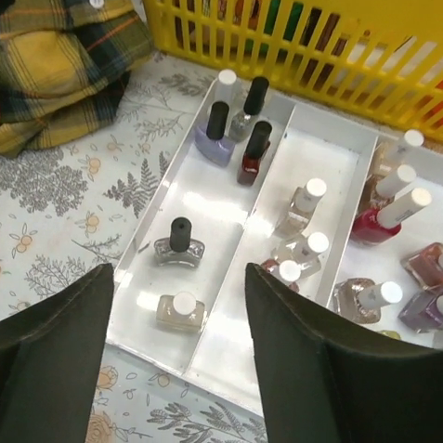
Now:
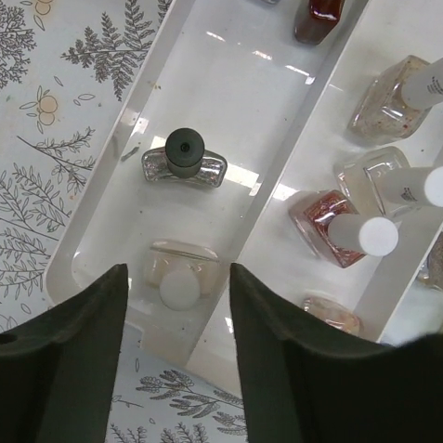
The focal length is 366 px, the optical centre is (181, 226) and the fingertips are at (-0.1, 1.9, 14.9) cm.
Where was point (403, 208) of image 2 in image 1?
[307, 263]
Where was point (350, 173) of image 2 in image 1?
[278, 250]
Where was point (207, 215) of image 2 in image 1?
[194, 284]
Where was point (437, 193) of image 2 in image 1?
[315, 245]
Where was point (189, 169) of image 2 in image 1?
[184, 239]
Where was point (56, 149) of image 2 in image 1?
[96, 246]
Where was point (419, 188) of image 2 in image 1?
[306, 244]
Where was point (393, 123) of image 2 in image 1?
[295, 220]
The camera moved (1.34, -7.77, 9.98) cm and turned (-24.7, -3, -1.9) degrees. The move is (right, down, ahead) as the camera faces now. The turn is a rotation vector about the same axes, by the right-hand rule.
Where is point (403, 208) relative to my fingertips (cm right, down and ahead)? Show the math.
Match in image 1: (307, 263)
Lens distortion: small
With the camera's turn undone = (307, 263) rotated by (24.7, 3, 1.9) degrees = (337, 105)
Parallax in y = 105 - 208 = -103 px
Pixels from centre = 105 - 226 = -121 px
Depth = (focal length * move down - pixels from centre * move ahead) / parallax = (366 * (-7.77) - (-121) * 9.98) / (-103) = (-2843.82 - (-1207.58)) / (-103) = -1636.24 / (-103) = 15.9 cm
Right of the camera = (x - centre x) * depth / focal length = (403 - 181) * 15.9 / 366 = 9.6 cm
Down from the camera = (y - centre y) * depth / focal length = (208 - 226) * 15.9 / 366 = -0.8 cm
Offset = (right, down, depth) - fingertips = (9.6, -0.8, 15.9) - (-0.1, 1.9, 14.9) = (9.7, -2.7, 1.0) cm
Between the fingers? no
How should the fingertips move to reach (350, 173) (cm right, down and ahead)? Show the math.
Match in image 1: (278, 250)
Lens distortion: small
With the camera's turn undone = (278, 250) rotated by (24.7, 3, 1.9) degrees = (308, 89)
Parallax in y = 89 - 173 = -84 px
Pixels from centre = 89 - 226 = -137 px
Depth = (focal length * move down - pixels from centre * move ahead) / parallax = (366 * (-7.77) - (-137) * 9.98) / (-84) = (-2843.82 - (-1367.26)) / (-84) = -1476.56 / (-84) = 17.6 cm
Right of the camera = (x - centre x) * depth / focal length = (350 - 181) * 17.6 / 366 = 8.1 cm
Down from the camera = (y - centre y) * depth / focal length = (173 - 226) * 17.6 / 366 = -2.5 cm
Offset = (right, down, depth) - fingertips = (8.1, -2.5, 17.6) - (-0.1, 1.9, 14.9) = (8.2, -4.4, 2.7) cm
Between the fingers? no
